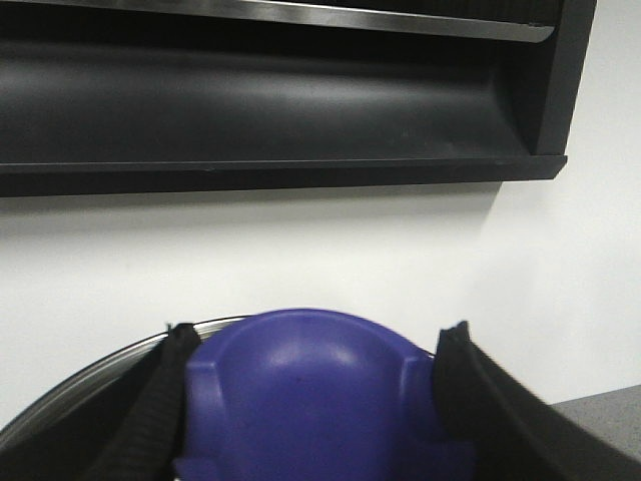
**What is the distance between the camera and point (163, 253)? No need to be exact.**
Along the camera's viewing axis, point (163, 253) is 418 mm out.

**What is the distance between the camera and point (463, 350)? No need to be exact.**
Along the camera's viewing axis, point (463, 350) is 98 mm out.

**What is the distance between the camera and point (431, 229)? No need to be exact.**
Along the camera's viewing axis, point (431, 229) is 505 mm out.

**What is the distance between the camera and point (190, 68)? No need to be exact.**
Along the camera's viewing axis, point (190, 68) is 366 mm out.

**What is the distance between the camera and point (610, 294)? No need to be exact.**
Along the camera's viewing axis, point (610, 294) is 613 mm out.

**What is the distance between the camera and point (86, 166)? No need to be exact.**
Along the camera's viewing axis, point (86, 166) is 320 mm out.

